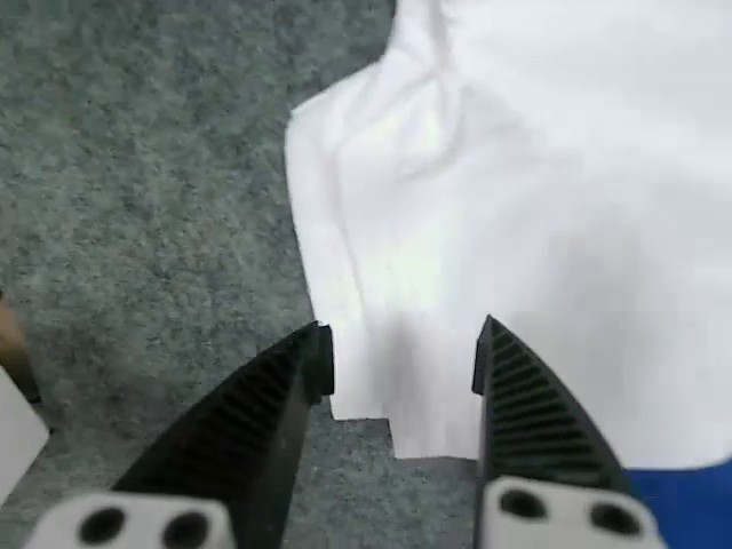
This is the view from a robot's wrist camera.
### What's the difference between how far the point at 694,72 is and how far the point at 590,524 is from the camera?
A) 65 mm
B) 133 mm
A)

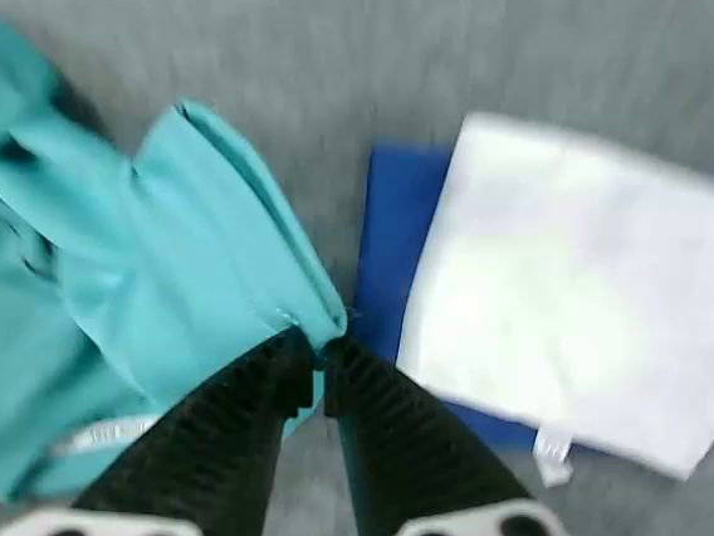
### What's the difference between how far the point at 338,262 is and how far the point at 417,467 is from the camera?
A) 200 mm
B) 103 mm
A)

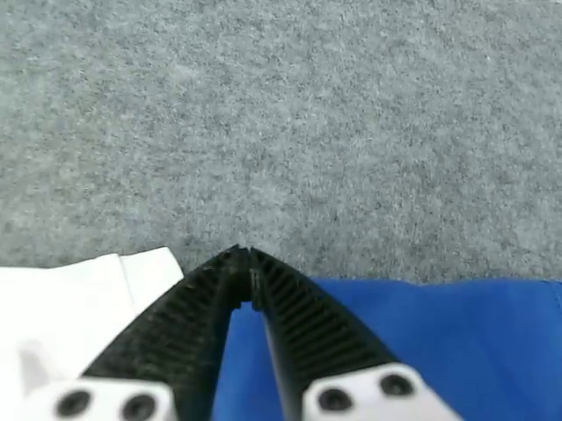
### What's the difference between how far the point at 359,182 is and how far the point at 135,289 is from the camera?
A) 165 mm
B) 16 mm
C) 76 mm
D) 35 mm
D)

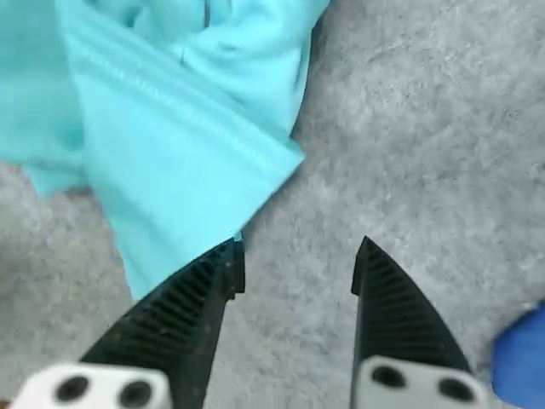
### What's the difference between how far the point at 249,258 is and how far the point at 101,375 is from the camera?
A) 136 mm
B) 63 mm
A)

